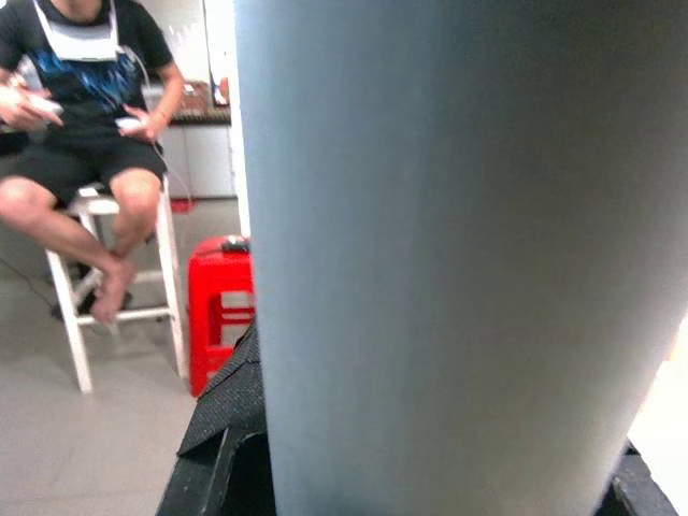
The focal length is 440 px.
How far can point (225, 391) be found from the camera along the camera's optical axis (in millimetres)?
69

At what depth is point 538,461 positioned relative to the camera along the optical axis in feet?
0.174

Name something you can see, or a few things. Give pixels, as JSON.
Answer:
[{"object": "red stool", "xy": [219, 296]}, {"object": "white stool", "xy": [137, 314]}]

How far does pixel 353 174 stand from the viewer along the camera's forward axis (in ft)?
0.132

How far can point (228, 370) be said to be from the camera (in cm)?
7.3

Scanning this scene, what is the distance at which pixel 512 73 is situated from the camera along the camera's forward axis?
0.115 feet

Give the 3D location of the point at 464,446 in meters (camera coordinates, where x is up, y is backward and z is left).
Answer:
(-0.023, -0.051, -0.015)

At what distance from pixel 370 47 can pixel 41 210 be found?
3.881 ft

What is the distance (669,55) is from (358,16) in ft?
0.083

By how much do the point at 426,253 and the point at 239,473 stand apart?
42 mm

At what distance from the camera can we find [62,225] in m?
1.042

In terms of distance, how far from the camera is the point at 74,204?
1073 millimetres

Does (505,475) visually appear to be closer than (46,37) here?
Yes

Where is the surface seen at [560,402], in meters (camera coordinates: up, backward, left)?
(-0.017, -0.049, -0.025)

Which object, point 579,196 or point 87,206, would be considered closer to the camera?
point 579,196

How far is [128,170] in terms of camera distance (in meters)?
1.092

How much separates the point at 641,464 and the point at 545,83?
0.193 ft
